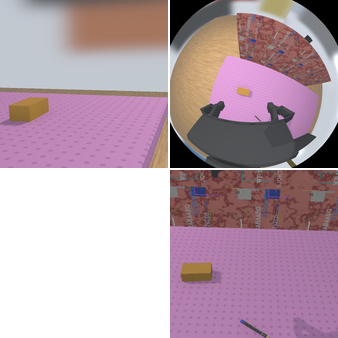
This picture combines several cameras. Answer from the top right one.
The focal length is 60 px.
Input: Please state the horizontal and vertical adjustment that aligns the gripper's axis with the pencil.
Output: right by 5.1 centimetres, down by 29.4 centimetres
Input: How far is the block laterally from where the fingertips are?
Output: left by 5.4 centimetres
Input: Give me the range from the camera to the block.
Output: ~38.1 centimetres
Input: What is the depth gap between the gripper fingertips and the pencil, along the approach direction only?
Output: ~19.9 centimetres
